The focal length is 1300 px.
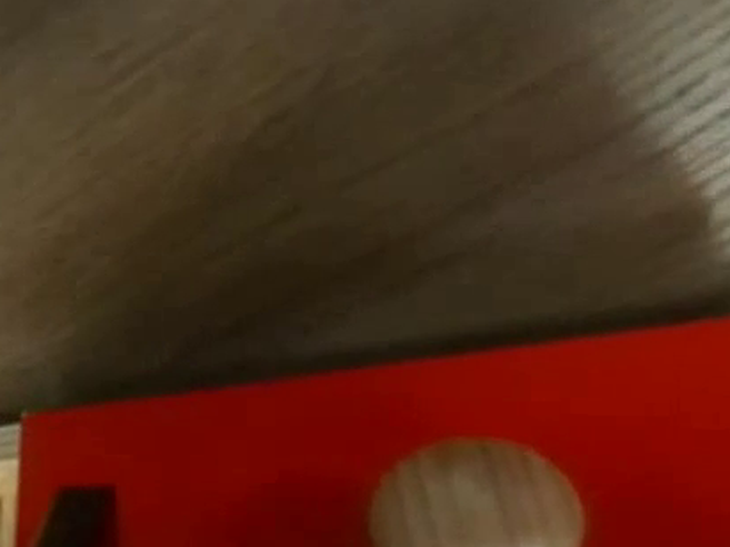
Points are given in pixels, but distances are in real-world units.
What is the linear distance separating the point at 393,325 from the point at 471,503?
0.063m

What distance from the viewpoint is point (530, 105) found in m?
0.193

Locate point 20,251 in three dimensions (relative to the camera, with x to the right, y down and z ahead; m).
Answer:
(-0.052, -0.003, 0.195)

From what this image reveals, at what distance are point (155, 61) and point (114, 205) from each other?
2.4cm

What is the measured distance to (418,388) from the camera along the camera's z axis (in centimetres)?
19.9

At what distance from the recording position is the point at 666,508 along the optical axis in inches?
6.84

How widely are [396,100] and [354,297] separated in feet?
0.115

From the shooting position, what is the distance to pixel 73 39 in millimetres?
177

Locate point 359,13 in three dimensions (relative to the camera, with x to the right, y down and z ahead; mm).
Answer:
(-1, -35, 180)

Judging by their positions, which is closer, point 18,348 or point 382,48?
point 382,48

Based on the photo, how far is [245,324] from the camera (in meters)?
0.209

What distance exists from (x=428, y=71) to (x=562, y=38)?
0.74 inches

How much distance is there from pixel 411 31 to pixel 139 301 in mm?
60

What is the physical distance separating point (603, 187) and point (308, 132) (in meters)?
0.046

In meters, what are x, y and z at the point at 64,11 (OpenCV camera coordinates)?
(-0.040, -0.035, 0.174)

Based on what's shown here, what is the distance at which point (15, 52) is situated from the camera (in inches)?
6.95

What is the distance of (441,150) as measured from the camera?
195 millimetres

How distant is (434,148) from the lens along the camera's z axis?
0.194m

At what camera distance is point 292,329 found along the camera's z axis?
8.29 inches
